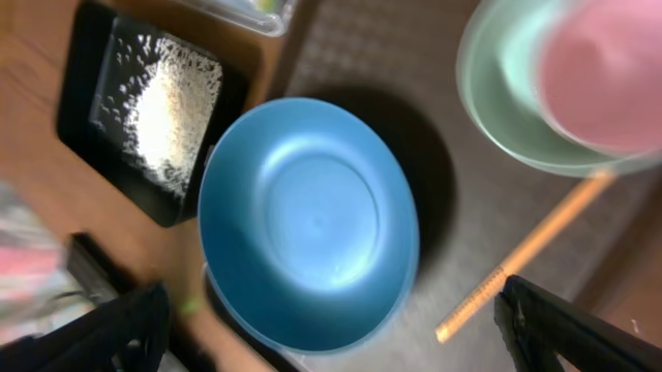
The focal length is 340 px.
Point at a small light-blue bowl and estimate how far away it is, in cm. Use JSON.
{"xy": [308, 222], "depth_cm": 31.0}
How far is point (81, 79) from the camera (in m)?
0.44
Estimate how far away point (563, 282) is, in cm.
22.0
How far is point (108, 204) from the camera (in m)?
0.47
